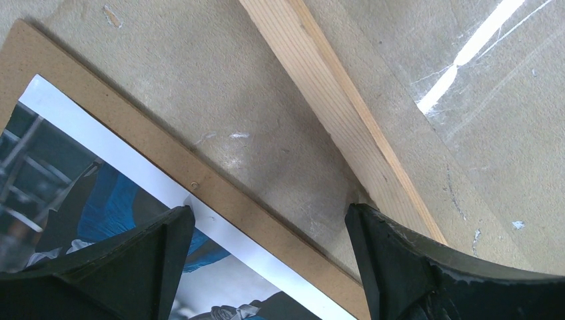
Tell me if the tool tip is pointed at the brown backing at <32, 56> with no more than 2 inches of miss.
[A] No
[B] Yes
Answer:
A
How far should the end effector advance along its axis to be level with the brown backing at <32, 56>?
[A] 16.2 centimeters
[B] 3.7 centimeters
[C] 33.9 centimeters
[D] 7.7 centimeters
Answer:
B
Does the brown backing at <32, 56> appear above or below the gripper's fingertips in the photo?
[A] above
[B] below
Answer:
A
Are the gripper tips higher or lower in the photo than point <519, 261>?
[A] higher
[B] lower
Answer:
A
